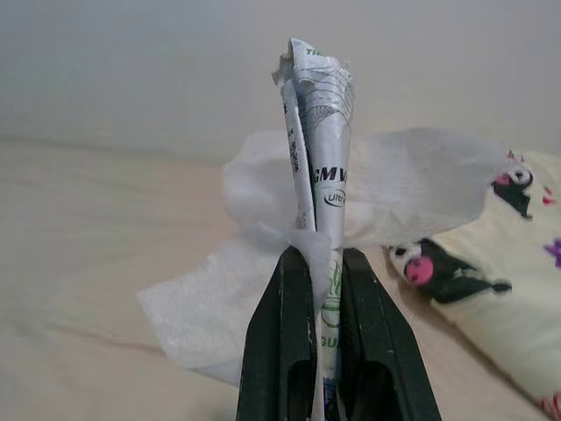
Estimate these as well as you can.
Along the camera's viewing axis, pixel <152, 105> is 86.2 centimeters out.
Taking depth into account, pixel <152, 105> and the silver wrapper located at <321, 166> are 85.9 centimeters apart.
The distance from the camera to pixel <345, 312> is 7.8 centimeters.
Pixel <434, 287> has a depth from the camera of 43.2 centimeters.
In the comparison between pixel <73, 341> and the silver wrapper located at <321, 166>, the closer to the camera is the silver wrapper located at <321, 166>.
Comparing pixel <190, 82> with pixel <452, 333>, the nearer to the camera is pixel <452, 333>.
